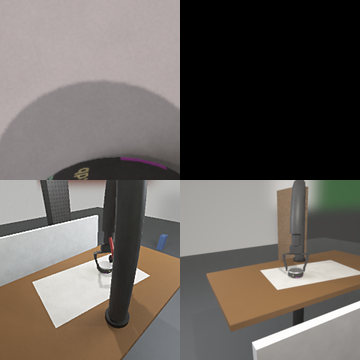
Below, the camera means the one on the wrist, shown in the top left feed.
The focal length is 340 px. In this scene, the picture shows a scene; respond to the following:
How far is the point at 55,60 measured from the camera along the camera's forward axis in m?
0.119

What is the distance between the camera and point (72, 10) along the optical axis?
0.376 ft

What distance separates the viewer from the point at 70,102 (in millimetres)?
122

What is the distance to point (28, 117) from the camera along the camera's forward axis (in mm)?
125

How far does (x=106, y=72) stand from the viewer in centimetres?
11.9
